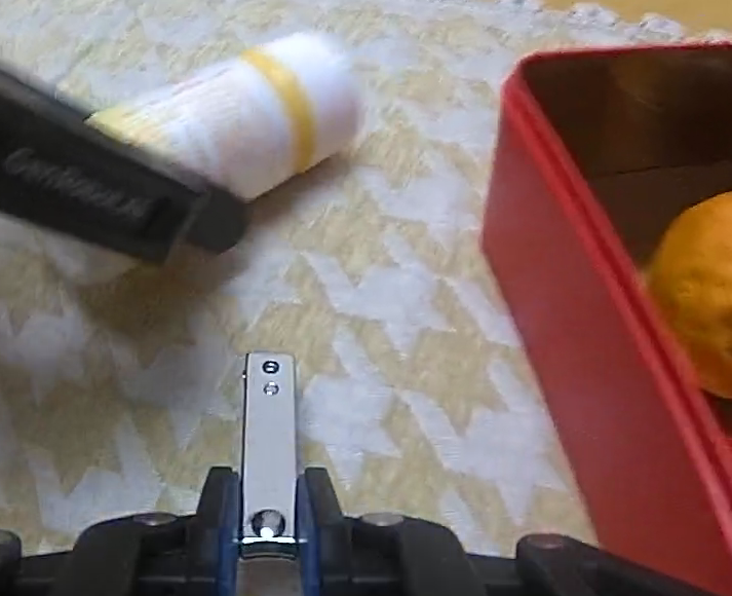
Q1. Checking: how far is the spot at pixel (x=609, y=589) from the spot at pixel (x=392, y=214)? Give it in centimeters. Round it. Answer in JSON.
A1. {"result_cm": 18}

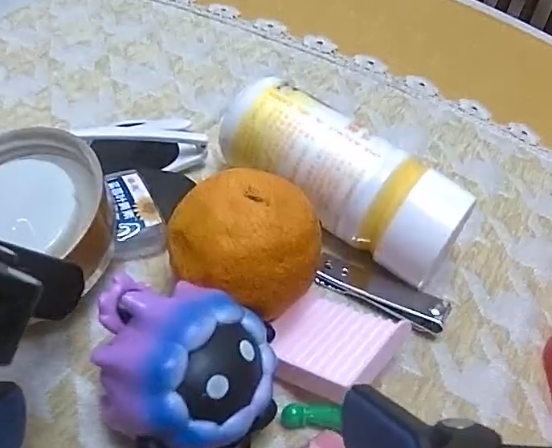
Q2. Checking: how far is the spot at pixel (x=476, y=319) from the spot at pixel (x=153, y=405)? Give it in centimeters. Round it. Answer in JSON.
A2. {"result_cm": 15}

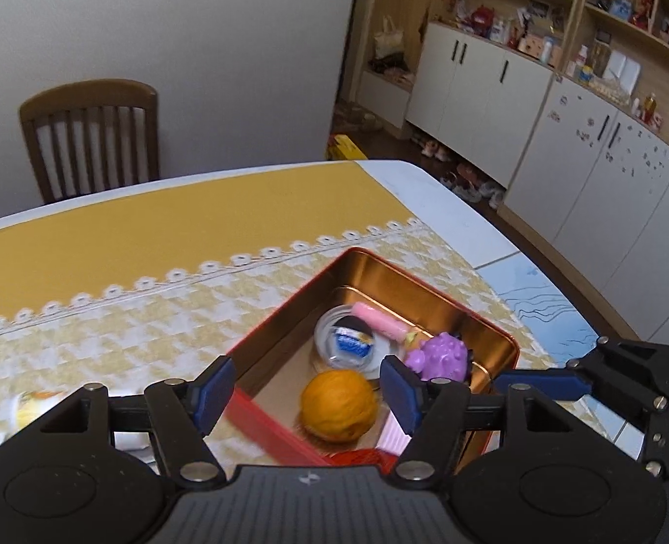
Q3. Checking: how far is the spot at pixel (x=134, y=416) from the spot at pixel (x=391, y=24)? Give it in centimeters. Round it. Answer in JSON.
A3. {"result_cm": 320}

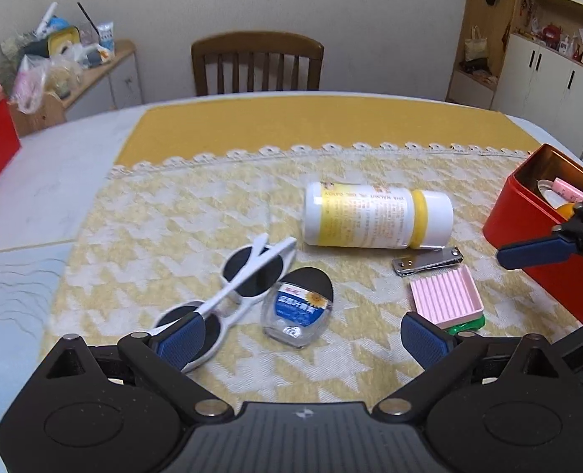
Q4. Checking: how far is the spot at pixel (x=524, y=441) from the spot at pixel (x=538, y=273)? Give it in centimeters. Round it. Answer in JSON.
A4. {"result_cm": 23}

